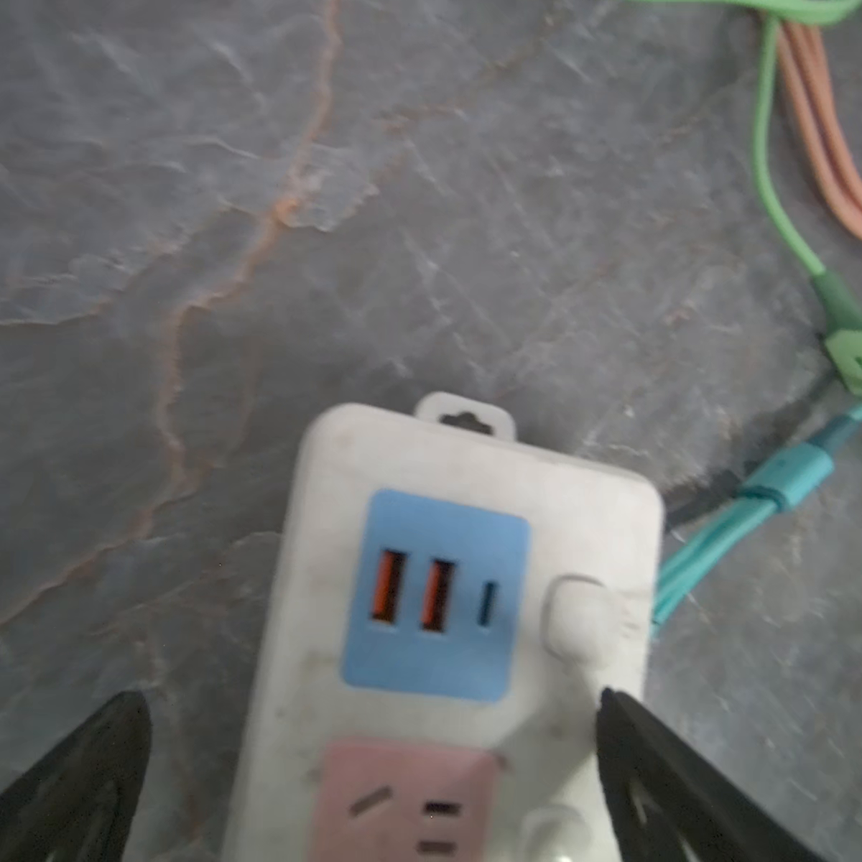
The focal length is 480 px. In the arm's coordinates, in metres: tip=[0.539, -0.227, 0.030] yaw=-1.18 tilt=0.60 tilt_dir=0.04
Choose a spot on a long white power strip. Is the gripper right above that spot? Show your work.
Long white power strip: at (344, 462)
Where the gripper would land: (369, 716)
Offset right in the picture ≈ -0.006 m
Offset up in the picture ≈ 0.047 m
Picture right, in the arm's axes = (cos(yaw), sin(yaw)) = (cos(-1.18), sin(-1.18)) = (0.381, -0.925)
Picture up, in the arm's axes = (-sin(yaw), cos(yaw)) = (0.925, 0.381)
Move = offset right * picture right + offset up * picture up = -0.006 * (0.381, -0.925) + 0.047 * (0.925, 0.381) = (0.041, 0.023) m
Target = tip + move = (0.539, -0.227) + (0.041, 0.023) = (0.580, -0.204) m
Length of the move = sqrt(0.041^2 + 0.023^2) = 0.047 m
Lined up (within 0.02 m)? 0.047 >= 0.02, so no
